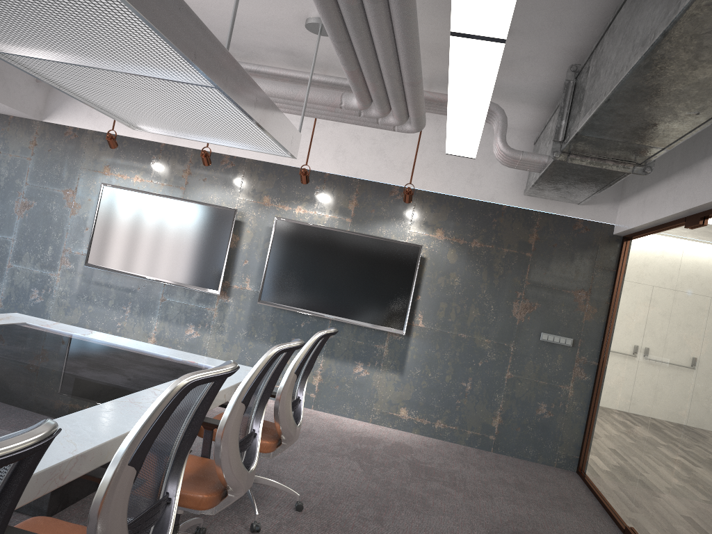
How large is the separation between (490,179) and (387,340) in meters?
2.02

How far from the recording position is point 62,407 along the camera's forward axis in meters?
2.50

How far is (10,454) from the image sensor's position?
899 mm

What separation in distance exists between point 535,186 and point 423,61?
166 cm

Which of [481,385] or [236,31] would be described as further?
[481,385]

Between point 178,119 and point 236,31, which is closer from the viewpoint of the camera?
point 178,119

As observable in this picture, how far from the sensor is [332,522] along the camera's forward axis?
12.3 ft

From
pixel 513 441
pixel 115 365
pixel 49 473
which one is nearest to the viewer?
pixel 49 473

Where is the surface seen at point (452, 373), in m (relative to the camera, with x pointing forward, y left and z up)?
(6.44, -1.01, -1.12)

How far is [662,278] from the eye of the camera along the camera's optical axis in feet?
16.3

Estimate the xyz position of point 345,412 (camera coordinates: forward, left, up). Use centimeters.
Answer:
(658, 11, -155)

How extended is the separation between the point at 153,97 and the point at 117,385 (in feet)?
5.75

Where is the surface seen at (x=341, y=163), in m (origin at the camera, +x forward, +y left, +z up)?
(6.70, 0.15, 1.12)

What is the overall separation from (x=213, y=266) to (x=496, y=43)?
4.96 metres

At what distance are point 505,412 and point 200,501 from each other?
438 centimetres

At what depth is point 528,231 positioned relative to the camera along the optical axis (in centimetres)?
640

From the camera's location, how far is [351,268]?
651 centimetres

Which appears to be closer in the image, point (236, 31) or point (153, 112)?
point (153, 112)

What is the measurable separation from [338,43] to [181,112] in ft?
3.77

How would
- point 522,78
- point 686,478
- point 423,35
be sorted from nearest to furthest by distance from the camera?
1. point 686,478
2. point 423,35
3. point 522,78

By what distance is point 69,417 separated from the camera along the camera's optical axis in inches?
93.4

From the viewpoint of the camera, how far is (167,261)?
6789mm

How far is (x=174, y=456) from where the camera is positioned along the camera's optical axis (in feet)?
6.77
